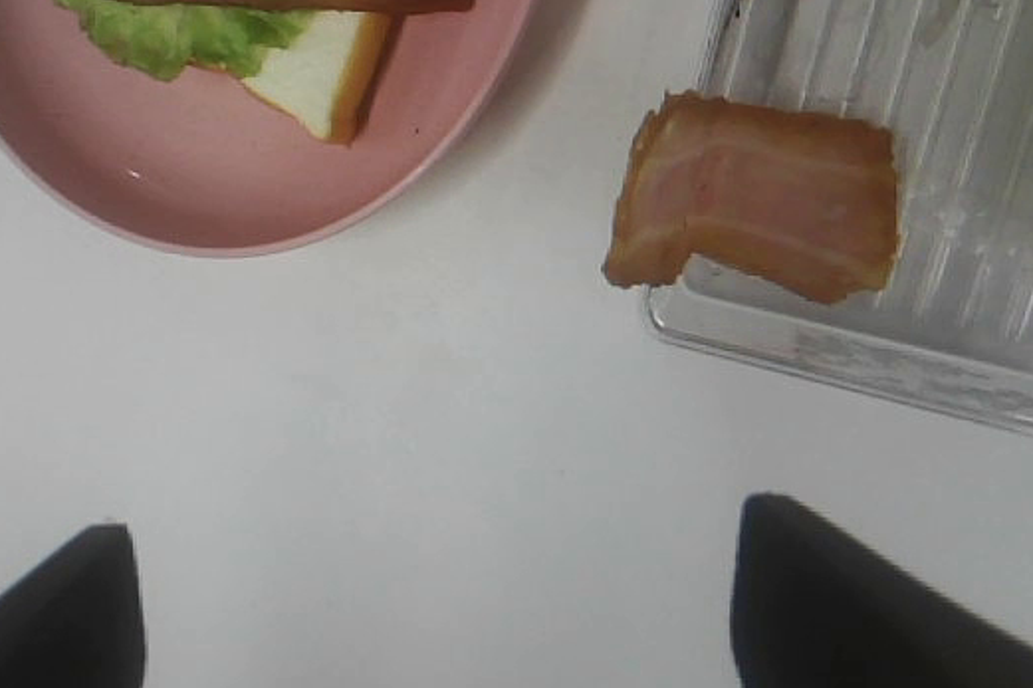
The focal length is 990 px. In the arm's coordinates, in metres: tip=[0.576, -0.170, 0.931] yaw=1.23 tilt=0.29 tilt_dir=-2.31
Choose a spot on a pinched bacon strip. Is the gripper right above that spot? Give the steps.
Pinched bacon strip: pixel (782, 195)
Spot straight below the gripper: (570, 272)
Offset right in the picture ≈ 0.056 m
Offset up in the picture ≈ 0.027 m
Picture right, in the arm's axes = (cos(yaw), sin(yaw)) = (cos(1.23), sin(1.23)) = (0.334, 0.942)
Picture up, in the arm's axes = (-sin(yaw), cos(yaw)) = (-0.942, 0.334)
Move = offset right × picture right + offset up × picture up = 0.056 × (0.334, 0.942) + 0.027 × (-0.942, 0.334) = (-0.007, 0.062) m
Target = tip + move = (0.576, -0.170) + (-0.007, 0.062) = (0.569, -0.108) m
Distance to move = √((-0.007)² + 0.062²) = 0.062 m
Lined up (within 0.02 m)? 0.062 ≥ 0.02, so no
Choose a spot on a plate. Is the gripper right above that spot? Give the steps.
Plate: pixel (187, 165)
Spot straight below the gripper: (570, 272)
Offset right in the picture ≈ -0.127 m
Offset up in the picture ≈ 0.027 m
Picture right, in the arm's axes = (cos(yaw), sin(yaw)) = (cos(1.23), sin(1.23)) = (0.334, 0.942)
Picture up, in the arm's axes = (-sin(yaw), cos(yaw)) = (-0.942, 0.334)
Move = offset right × picture right + offset up × picture up = -0.127 × (0.334, 0.942) + 0.027 × (-0.942, 0.334) = (-0.068, -0.111) m
Target = tip + move = (0.576, -0.170) + (-0.068, -0.111) = (0.508, -0.281) m
Distance to move = √((-0.068)² + (-0.111)²) = 0.130 m
Lined up (within 0.02 m)? 0.130 ≥ 0.02, so no
